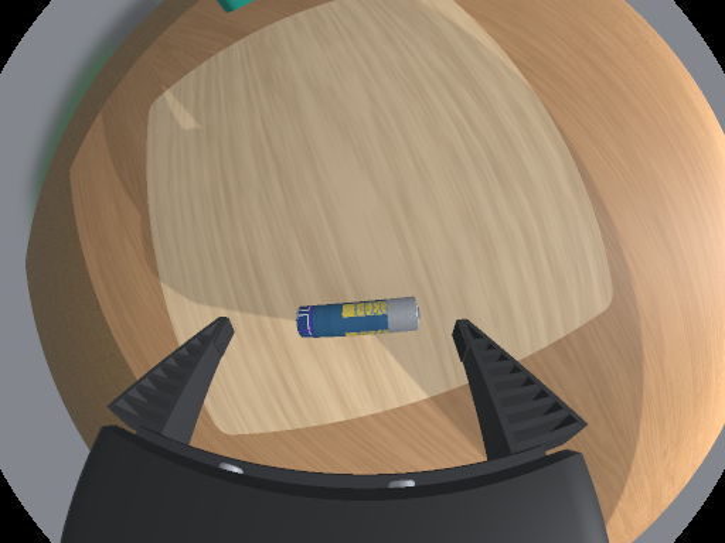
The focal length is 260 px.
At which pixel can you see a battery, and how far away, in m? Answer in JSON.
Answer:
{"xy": [358, 318], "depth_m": 0.100}

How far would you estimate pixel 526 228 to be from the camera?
105 millimetres

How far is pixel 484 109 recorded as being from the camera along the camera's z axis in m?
0.11

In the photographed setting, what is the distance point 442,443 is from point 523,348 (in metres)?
0.07

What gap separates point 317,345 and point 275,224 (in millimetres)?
62

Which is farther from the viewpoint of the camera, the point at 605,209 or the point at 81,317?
the point at 81,317

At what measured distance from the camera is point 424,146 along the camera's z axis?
11.0 centimetres

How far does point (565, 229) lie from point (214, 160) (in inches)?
7.74

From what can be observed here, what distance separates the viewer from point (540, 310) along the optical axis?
10.4 cm

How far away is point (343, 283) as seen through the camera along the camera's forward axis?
115 millimetres

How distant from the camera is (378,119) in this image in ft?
0.37

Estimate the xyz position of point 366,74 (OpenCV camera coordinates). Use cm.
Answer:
(0.2, -10.9, 11.3)

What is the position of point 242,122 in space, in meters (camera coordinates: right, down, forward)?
(-0.070, -0.087, 0.121)

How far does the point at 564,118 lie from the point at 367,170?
12.6 centimetres

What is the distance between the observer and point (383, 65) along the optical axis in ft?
0.36

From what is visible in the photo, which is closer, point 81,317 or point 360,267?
point 360,267

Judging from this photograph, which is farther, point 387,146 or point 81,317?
point 81,317

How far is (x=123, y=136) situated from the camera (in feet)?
0.45
